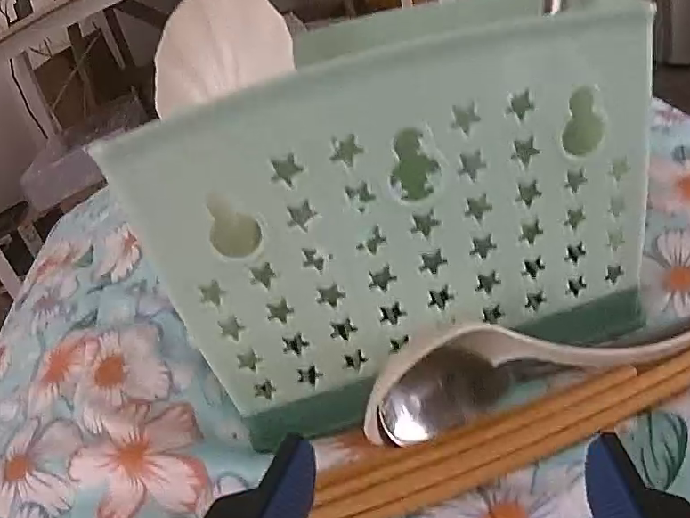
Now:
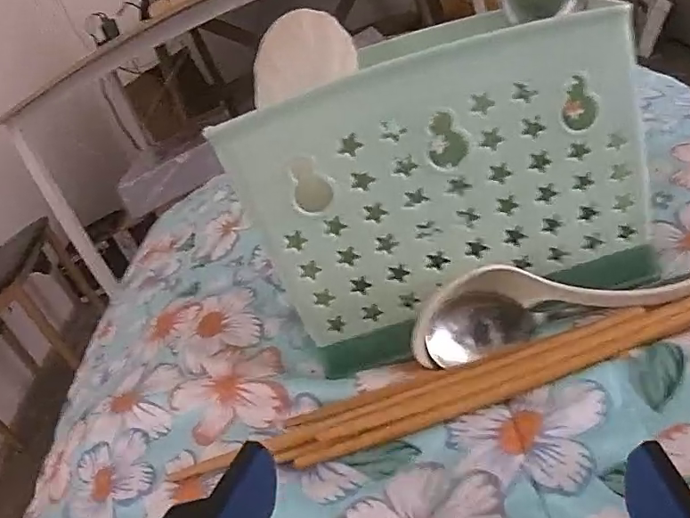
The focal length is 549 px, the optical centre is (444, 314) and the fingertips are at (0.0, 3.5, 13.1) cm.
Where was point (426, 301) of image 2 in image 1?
[379, 365]
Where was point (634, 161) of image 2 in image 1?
[634, 193]
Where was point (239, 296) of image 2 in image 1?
[142, 335]
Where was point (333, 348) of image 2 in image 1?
[261, 416]
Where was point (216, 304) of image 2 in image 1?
[116, 344]
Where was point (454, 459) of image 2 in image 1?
out of view
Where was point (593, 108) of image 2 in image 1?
[599, 128]
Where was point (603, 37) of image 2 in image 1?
[620, 42]
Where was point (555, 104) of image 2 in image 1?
[554, 123]
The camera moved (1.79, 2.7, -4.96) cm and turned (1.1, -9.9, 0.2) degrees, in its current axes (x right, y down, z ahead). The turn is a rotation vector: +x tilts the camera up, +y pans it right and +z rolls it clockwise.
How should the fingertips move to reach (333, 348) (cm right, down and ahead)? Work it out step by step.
Match in image 1: (261, 416)
Lens distortion: small
Corrected for the turn = (261, 416) rotated by (-1.1, 9.9, -0.2) degrees = (361, 423)
Disparity in y = 423 - 348 = 75 px
Pixels from centre = 423 - 314 = 109 px
Depth = (focal length × move down - pixels from centre × move ahead) / disparity = (549 × 2.7 - 109 × (-4.96)) / 75 = (1482.3 - (-540.64)) / 75 = 2022.94 / 75 = 27.0 cm
Right of the camera = (x - centre x) × depth / focal length = (333 - 444) × 27.0 / 549 = -5.5 cm
Down from the camera = (y - centre y) × depth / focal length = (348 - 314) × 27.0 / 549 = 1.7 cm
From the fingertips = (right, down, depth) - fingertips = (-5.5, 1.7, 27.0) - (0.0, 3.5, 13.1) = (-5.5, -1.8, 13.9) cm
Between the fingers? no
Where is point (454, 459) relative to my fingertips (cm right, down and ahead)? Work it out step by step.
Match in image 1: out of view, so can't triangulate
Depth ≈ 20.9 cm
Right of the camera ≈ 0.4 cm
Down from the camera ≈ 5.7 cm
From the fingertips = (right, down, depth) - fingertips = (0.4, 5.7, 20.9) - (0.0, 3.5, 13.1) = (0.4, 2.2, 7.8) cm
Between the fingers? no
